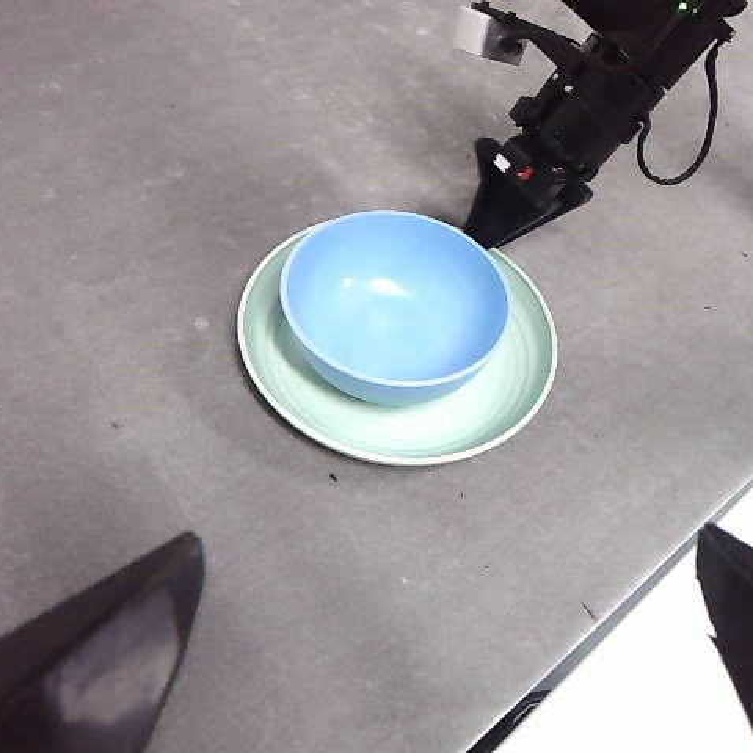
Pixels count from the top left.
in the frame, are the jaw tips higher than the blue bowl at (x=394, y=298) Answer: no
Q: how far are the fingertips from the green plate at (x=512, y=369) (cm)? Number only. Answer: 34.2
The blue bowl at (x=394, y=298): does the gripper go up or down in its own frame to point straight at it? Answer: down
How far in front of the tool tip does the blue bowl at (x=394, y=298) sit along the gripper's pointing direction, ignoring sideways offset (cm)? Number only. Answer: 36.0
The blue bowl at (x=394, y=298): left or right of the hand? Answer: left
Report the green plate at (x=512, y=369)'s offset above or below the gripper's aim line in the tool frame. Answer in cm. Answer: 8.6 down
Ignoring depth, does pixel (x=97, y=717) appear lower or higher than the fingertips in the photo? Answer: lower
